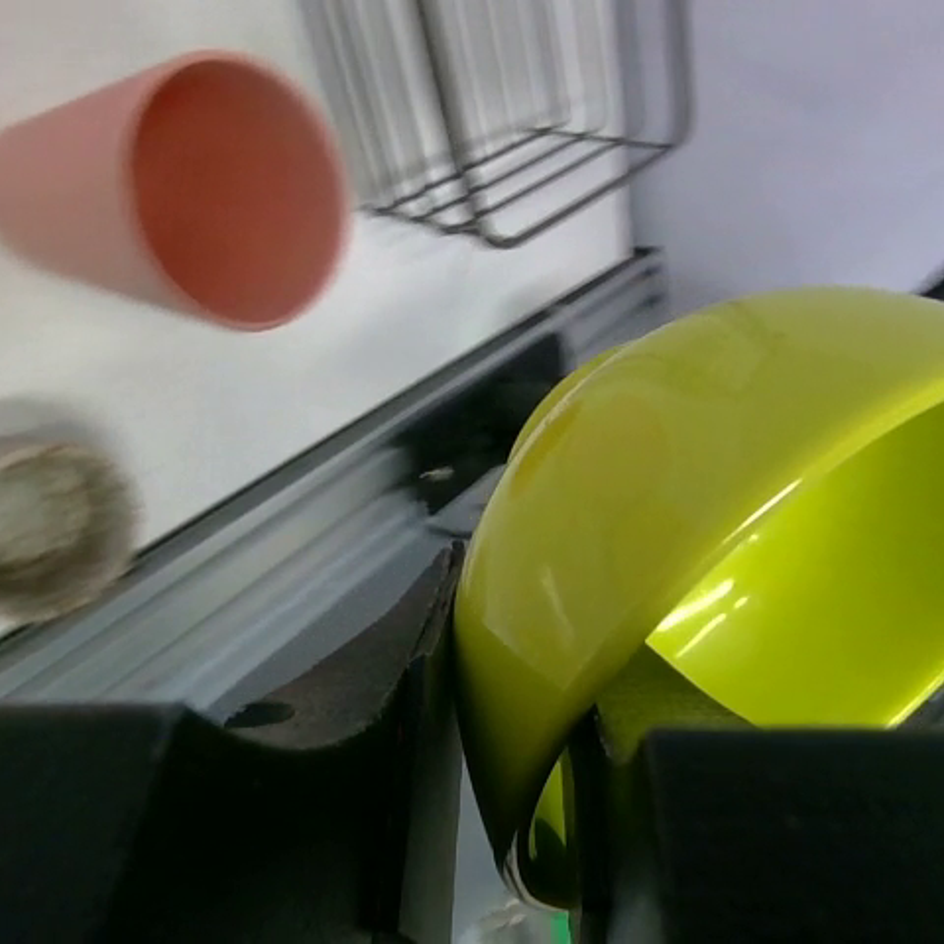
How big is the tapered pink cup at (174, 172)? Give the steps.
Physical span ≈ 12.3 cm
Opposite edges: (21, 124), (349, 227)
Apparent span = √((349 - 21)² + (227 - 124)²) = 344 px
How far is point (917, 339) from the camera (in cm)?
8.4
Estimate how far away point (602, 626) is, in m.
0.080
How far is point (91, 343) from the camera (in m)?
0.341
